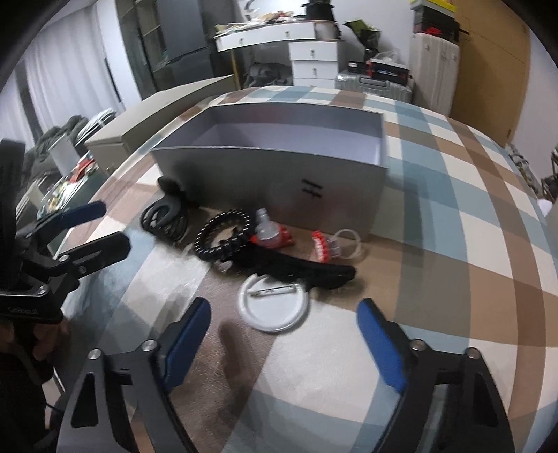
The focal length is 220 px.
> camera distance: the grey box near (279, 174) less than the point at (392, 219)? Format: JSON
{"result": true}
> Where along the depth axis is the point at (189, 275), counting from the camera, in centimeters? Format: JSON
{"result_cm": 14.5}
> Where along the depth axis is the checked table near (453, 244), counting from the camera, in centimeters? Format: JSON
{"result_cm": 14.0}
> closer one? the point at (397, 176) / the white round pin badge near (274, 305)
Format: JSON
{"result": "white round pin badge near (274, 305)"}
> Which would the camera see as farther away: the point at (267, 79) or the point at (141, 339)? Format: JSON
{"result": "point at (267, 79)"}
